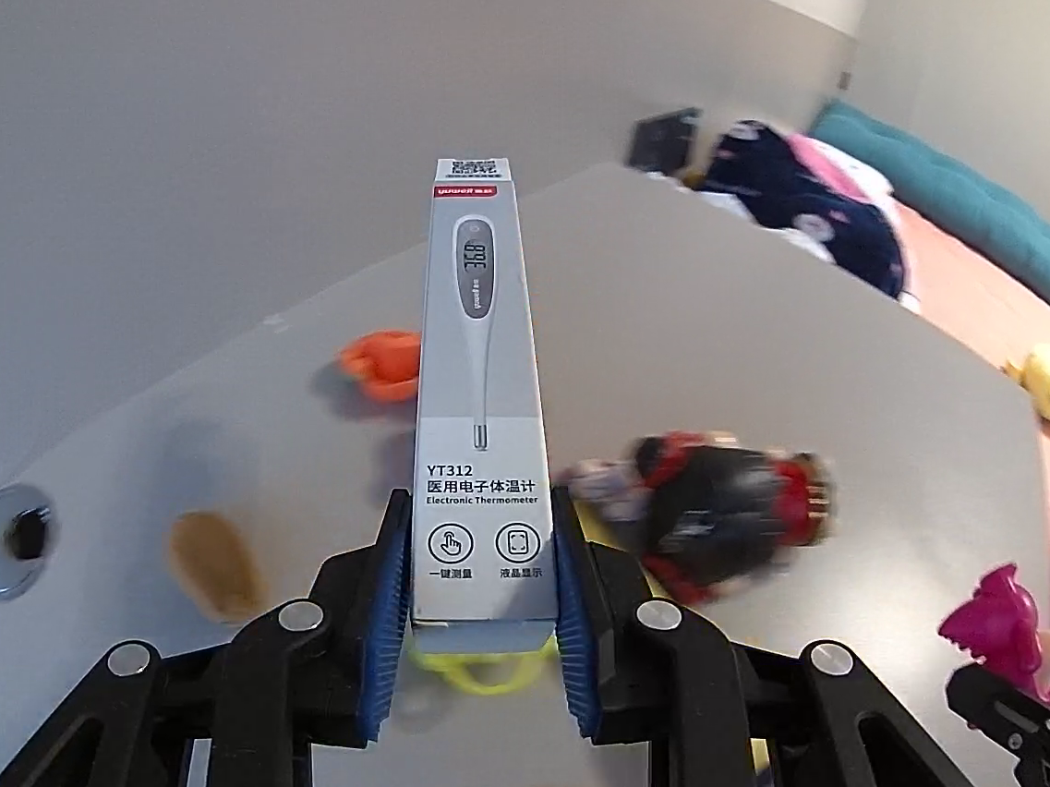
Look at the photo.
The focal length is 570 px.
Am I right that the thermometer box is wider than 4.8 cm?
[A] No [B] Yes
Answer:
A
